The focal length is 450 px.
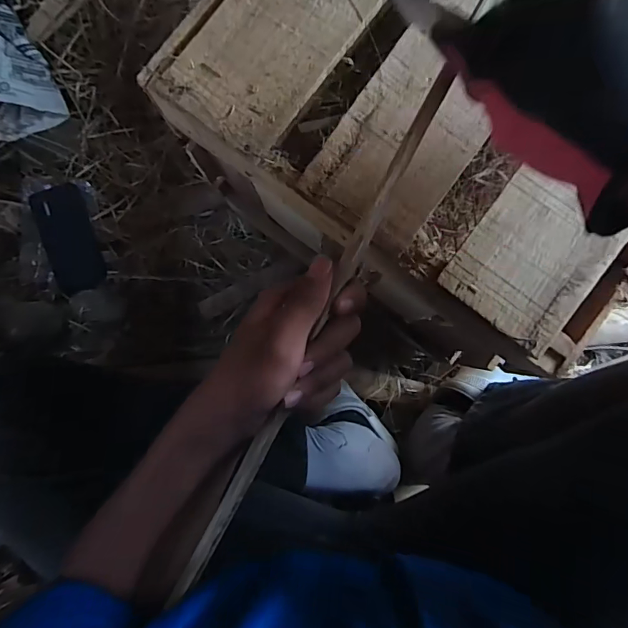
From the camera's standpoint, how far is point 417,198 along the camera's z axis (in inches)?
12.75

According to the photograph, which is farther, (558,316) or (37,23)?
(37,23)

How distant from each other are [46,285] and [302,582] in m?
0.63

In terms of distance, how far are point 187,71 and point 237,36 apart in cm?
4.4

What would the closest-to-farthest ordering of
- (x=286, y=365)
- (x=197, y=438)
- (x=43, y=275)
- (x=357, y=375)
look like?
(x=286, y=365) < (x=197, y=438) < (x=357, y=375) < (x=43, y=275)

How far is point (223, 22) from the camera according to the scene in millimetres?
331

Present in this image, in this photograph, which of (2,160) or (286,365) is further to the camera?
(2,160)

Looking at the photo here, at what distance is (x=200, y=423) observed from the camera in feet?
1.01

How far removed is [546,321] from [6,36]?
834 millimetres

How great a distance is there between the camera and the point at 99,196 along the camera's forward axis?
0.74 m

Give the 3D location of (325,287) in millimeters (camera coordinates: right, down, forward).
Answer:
(8, -17, 286)

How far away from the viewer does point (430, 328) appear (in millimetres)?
590

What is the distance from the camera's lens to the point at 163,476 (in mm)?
332

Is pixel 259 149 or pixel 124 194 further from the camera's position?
pixel 124 194

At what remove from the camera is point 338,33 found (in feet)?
1.08

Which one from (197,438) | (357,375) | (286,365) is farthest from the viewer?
(357,375)

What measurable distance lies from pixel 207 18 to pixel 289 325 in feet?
0.78

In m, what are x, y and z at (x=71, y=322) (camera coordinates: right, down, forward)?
(-0.387, 0.014, 0.728)

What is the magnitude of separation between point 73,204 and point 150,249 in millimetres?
157

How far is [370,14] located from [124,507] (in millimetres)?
405

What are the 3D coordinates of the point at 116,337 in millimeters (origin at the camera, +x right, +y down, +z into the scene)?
(-321, 38, 740)

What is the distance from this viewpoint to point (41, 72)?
2.331ft

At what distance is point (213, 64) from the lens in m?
0.33
